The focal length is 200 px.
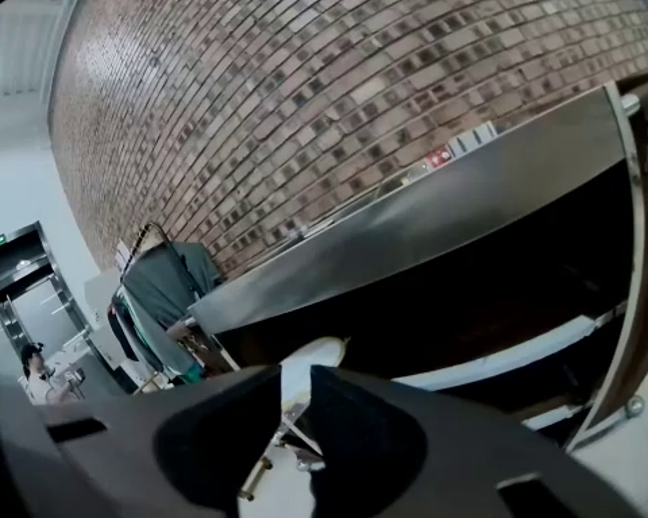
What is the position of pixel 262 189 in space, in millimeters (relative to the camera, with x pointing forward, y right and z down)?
(759, -239, -278)

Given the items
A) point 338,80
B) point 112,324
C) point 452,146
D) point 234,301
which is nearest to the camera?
point 452,146

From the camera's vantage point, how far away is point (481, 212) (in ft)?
0.554

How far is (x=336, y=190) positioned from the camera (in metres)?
0.689

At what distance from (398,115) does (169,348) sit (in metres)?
1.220

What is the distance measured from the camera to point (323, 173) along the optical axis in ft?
2.218

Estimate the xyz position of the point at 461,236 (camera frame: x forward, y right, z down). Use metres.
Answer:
(0.183, 0.134, -0.022)

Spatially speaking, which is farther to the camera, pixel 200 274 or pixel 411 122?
pixel 200 274

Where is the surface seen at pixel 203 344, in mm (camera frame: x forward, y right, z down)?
(444, -306, 223)

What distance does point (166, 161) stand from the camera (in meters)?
0.827

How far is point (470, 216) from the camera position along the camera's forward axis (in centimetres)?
17.3

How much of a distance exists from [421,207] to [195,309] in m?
0.425

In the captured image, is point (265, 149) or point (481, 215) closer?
point (481, 215)

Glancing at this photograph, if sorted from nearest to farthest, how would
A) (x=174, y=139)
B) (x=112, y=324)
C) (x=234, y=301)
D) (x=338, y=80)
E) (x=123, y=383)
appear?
(x=234, y=301), (x=338, y=80), (x=174, y=139), (x=112, y=324), (x=123, y=383)

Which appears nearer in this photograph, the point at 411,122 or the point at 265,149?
the point at 411,122

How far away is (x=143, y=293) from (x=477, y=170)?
1079 millimetres

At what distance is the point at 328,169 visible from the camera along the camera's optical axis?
665mm

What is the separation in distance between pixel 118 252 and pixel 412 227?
2423 millimetres

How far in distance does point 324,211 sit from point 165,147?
0.914 m

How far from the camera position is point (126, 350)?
1002 mm

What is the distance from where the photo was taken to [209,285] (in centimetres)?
93.8

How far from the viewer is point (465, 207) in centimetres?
17.2

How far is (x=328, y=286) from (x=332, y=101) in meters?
0.630
